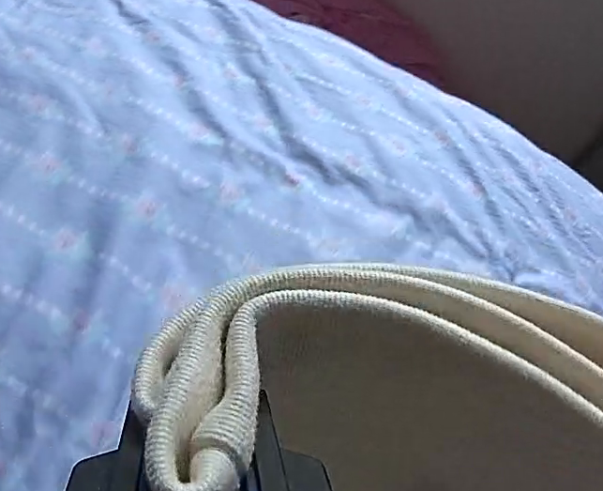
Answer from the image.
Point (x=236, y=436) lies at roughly 3.7 inches from the camera.
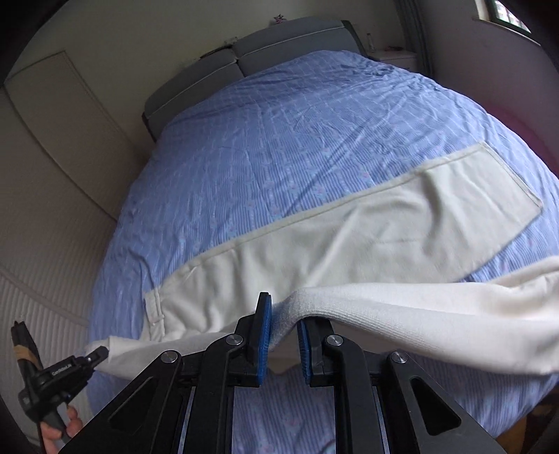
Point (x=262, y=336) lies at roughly 3.1 inches from the camera.
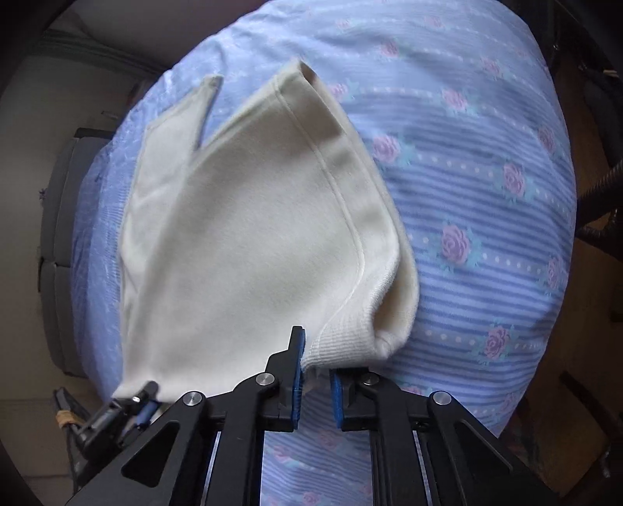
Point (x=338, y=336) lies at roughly 3.6 inches from the camera.
